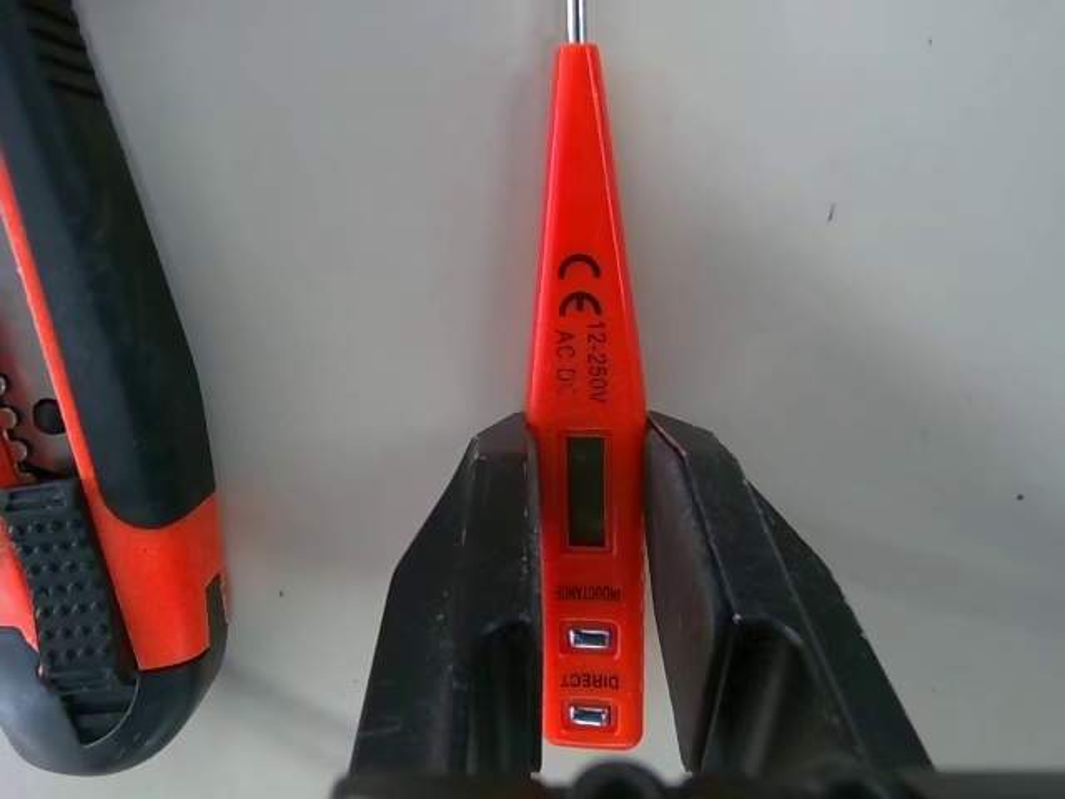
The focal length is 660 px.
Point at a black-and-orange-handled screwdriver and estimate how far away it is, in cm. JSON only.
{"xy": [112, 608], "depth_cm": 9.5}
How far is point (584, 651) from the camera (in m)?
0.098
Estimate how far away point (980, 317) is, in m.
0.093
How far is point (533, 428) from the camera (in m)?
0.089
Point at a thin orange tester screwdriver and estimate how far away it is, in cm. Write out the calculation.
Location: (586, 411)
Opposite edges: (587, 42), (587, 746)
Size in pixels = 746 - 42 = 704 px
Real size ≈ 10.1 cm
Distance = focal length * real size / size in pixels = 660 * 10.1 / 704 = 9.5 cm
